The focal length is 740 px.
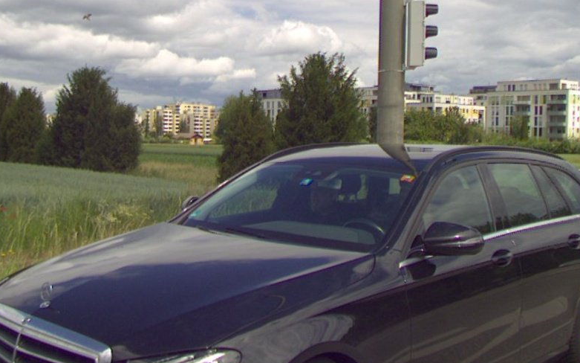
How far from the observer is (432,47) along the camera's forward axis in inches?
403

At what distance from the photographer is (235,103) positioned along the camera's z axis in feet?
98.3

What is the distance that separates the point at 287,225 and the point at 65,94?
3490 cm

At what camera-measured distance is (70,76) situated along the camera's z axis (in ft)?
123

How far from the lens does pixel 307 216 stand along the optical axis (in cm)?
512

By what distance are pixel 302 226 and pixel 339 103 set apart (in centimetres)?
2146

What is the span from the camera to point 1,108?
45.4 metres

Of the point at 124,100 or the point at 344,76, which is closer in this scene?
the point at 344,76

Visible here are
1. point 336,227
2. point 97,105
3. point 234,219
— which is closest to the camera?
point 234,219

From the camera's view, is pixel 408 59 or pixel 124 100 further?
pixel 124 100

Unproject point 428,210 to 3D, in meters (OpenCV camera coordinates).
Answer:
(0.76, 0.15, 4.37)

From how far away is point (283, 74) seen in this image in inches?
1076

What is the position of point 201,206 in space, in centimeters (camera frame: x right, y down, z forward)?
(-56, 15, 462)

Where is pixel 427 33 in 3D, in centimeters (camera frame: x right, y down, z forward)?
(179, -191, 1019)

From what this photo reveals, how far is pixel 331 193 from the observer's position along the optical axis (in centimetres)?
499

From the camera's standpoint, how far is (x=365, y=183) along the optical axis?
5.16m

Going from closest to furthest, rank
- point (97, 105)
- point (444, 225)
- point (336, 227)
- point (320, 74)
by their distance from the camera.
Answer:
point (444, 225), point (336, 227), point (320, 74), point (97, 105)

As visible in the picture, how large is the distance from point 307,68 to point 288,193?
70.6 feet

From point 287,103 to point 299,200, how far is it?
22576 mm

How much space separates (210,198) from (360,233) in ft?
3.24

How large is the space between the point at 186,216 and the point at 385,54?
6386mm

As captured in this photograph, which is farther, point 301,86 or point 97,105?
point 97,105

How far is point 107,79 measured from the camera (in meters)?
37.1
